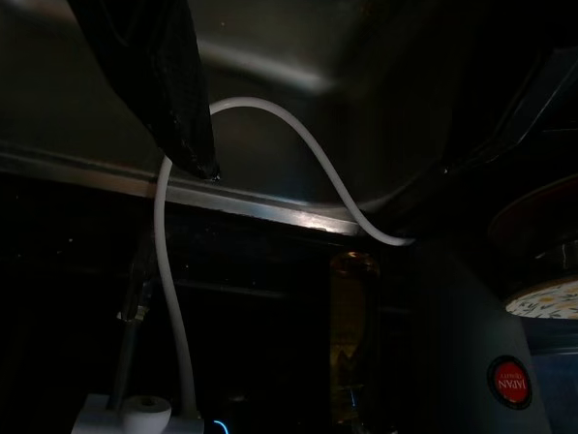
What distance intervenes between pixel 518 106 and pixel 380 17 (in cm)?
44.3

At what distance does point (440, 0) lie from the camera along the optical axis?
15.26 inches

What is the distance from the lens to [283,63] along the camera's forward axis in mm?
514

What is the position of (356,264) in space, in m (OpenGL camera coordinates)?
(0.093, -0.067, -0.527)

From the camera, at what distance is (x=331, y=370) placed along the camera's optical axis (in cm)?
47.0

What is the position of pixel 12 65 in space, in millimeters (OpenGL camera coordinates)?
(-284, 156, -397)

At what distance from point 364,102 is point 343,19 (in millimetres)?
102

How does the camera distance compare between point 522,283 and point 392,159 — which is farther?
point 392,159

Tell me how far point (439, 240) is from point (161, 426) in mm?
336

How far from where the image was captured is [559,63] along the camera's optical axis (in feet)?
0.211

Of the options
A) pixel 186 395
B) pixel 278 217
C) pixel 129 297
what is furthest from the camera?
pixel 278 217

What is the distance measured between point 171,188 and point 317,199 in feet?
0.558

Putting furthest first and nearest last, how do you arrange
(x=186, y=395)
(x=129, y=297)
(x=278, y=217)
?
(x=278, y=217) → (x=129, y=297) → (x=186, y=395)

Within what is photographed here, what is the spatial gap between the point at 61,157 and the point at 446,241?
0.424 meters

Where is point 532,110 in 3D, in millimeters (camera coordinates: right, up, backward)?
(47, 20, -72)

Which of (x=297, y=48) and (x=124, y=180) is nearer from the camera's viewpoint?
(x=124, y=180)

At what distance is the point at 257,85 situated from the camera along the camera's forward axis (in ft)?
1.658

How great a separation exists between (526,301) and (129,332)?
40.0 cm

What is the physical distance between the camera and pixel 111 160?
1.342 ft

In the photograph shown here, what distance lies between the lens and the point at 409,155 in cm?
41.3

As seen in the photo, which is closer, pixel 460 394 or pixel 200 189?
pixel 460 394

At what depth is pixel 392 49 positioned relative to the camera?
46.6cm

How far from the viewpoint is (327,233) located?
500 mm
